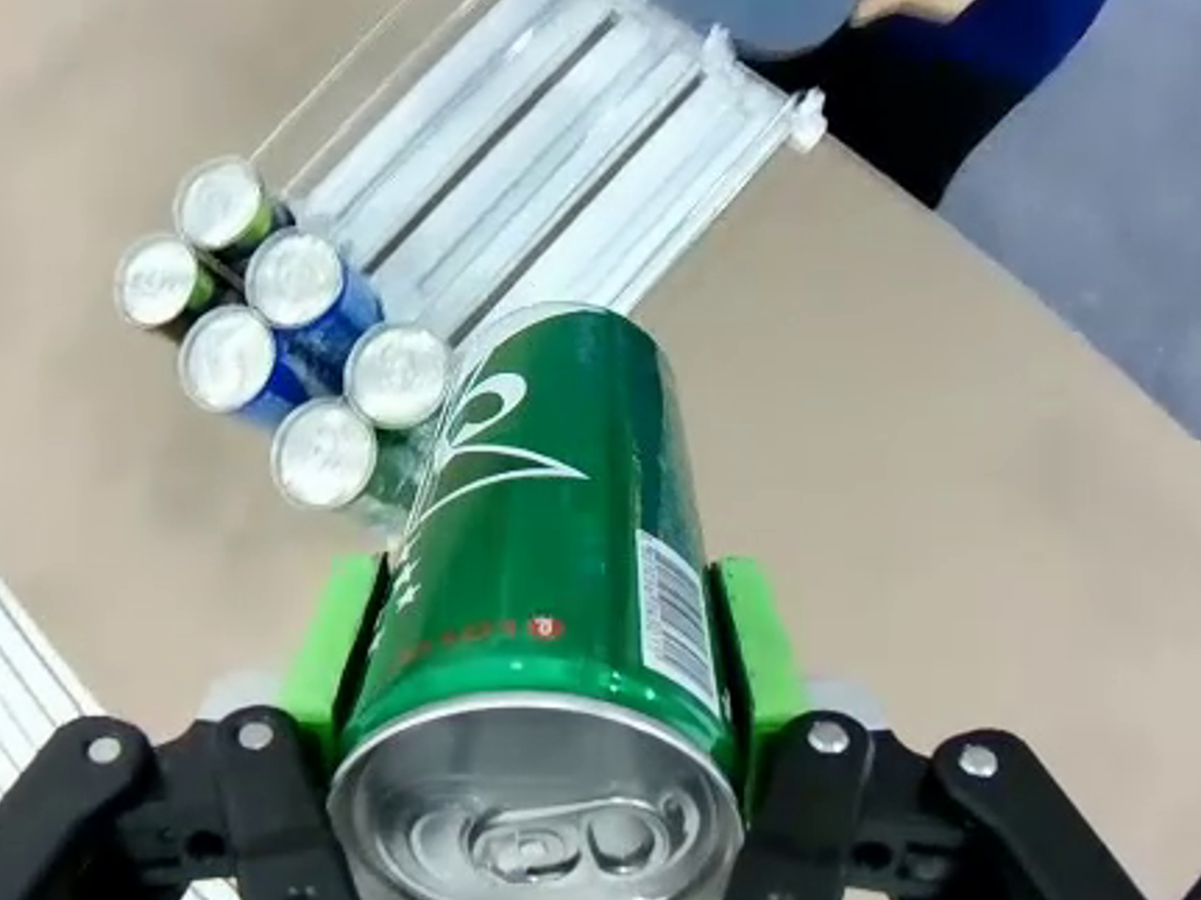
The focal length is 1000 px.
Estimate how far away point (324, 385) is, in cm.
55.8
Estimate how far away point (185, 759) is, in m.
0.10
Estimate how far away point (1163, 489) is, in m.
0.54
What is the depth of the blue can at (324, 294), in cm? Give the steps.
Actual span: about 4.9 cm
Edge pixels: (281, 335), (352, 269)
Span in pixels = sqrt((352 - 281)^2 + (335 - 269)^2) = 97 px
Distance from the camera = focal length * actual span / span in pixels = 1000 * 4.9 / 97 = 50.5 cm
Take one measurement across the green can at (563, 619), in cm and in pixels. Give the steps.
Actual span: about 4.1 cm
Edge pixels: (380, 619), (709, 619)
Span in pixels = 709 - 380 = 329 px
